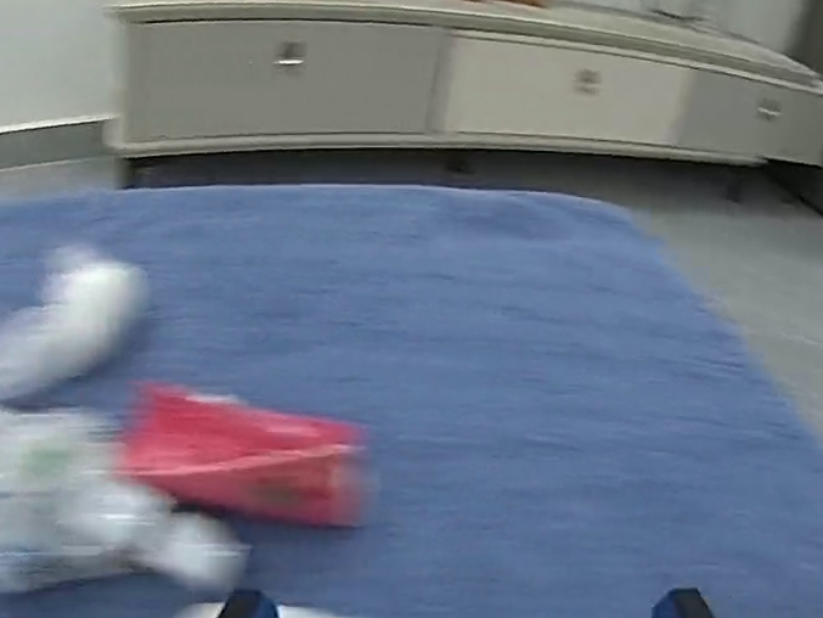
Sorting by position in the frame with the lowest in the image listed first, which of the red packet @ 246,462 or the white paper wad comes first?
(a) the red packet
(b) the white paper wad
(a) the red packet
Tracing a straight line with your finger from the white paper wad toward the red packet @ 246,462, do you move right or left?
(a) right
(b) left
(a) right
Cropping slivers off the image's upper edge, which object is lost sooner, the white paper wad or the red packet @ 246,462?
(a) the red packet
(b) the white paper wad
(b) the white paper wad
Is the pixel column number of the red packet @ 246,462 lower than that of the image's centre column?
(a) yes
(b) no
(a) yes
